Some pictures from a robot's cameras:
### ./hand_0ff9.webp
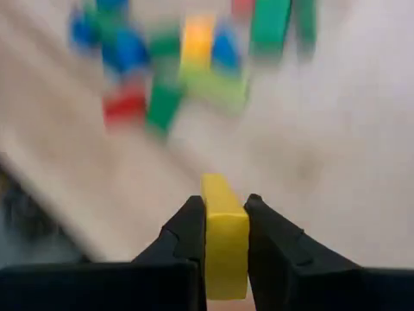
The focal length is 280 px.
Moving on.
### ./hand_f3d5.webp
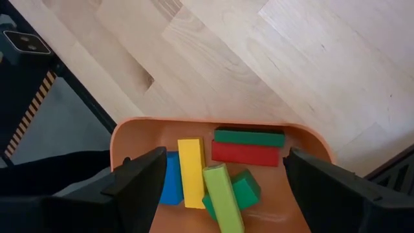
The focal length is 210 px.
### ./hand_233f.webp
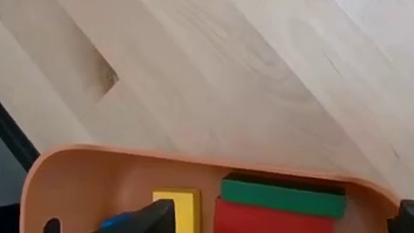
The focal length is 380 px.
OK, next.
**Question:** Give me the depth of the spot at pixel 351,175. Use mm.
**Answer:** 232 millimetres

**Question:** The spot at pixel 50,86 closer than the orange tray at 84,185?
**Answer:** no

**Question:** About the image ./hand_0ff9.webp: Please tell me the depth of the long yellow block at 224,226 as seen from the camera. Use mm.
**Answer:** 83 millimetres

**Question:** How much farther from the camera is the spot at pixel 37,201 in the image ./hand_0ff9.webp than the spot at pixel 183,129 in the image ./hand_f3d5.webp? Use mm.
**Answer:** 108 millimetres

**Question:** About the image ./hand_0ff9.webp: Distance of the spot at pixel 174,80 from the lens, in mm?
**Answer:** 305 millimetres

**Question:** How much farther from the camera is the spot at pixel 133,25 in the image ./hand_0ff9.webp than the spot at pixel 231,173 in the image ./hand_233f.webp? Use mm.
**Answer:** 63 millimetres

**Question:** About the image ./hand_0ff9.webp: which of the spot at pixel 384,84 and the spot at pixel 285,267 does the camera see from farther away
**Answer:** the spot at pixel 384,84

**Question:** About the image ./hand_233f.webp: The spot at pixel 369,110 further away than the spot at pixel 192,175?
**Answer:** no

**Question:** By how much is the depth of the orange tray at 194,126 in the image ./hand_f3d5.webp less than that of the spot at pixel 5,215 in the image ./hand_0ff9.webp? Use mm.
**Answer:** 135 millimetres

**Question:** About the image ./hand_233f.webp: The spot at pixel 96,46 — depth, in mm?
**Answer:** 293 millimetres

